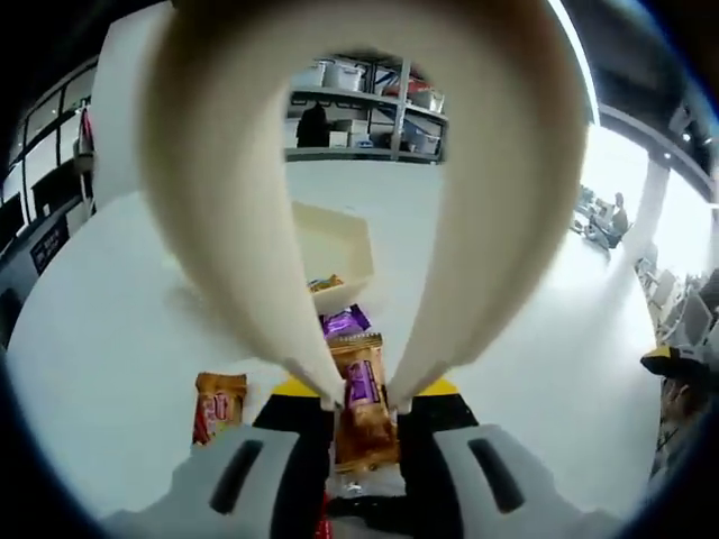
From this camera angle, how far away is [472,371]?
0.153 meters

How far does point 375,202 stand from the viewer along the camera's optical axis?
0.451 meters

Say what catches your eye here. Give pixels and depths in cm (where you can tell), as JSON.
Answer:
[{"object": "snack packet", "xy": [362, 395]}, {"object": "desk", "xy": [528, 338], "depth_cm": 18.3}]

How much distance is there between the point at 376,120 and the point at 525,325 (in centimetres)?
297.3

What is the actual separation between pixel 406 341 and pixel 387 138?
9.675 feet

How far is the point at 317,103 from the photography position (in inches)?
77.87

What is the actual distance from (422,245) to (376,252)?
0.074 m

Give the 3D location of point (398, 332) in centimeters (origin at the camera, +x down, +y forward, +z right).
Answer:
(4.9, 18.1, 2.7)

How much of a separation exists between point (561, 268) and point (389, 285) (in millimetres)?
343

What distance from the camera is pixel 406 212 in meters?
0.421

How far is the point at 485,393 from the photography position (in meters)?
0.136

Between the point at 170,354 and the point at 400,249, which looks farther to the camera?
the point at 400,249

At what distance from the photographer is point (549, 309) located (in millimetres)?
222

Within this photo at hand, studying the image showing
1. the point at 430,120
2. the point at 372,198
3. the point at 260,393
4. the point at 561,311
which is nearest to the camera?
the point at 260,393

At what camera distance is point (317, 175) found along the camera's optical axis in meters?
0.626

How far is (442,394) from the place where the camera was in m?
0.081

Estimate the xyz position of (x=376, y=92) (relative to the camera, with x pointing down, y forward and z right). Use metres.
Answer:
(-1.831, 1.953, 0.129)

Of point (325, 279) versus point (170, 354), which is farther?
point (325, 279)
